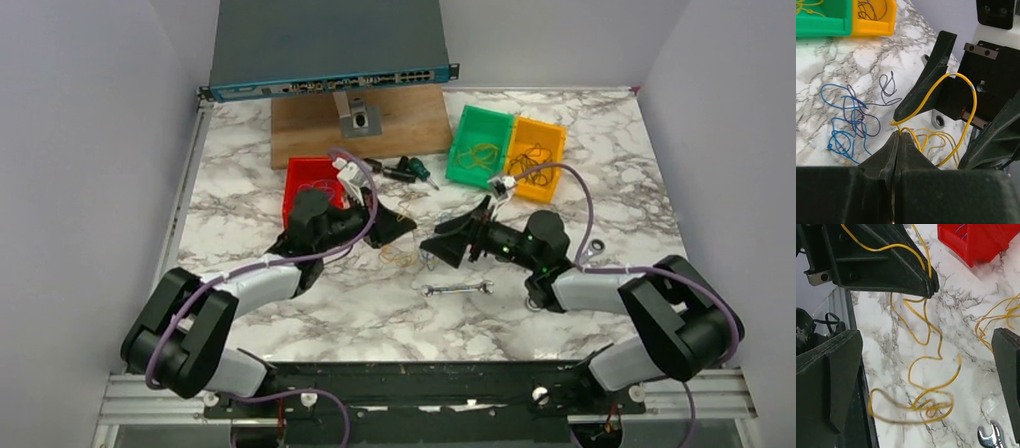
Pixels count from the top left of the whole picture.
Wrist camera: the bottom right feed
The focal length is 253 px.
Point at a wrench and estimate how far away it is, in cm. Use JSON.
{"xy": [991, 438], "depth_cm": 23.9}
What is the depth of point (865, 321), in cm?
52.1
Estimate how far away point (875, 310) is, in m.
0.52
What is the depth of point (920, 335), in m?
0.39
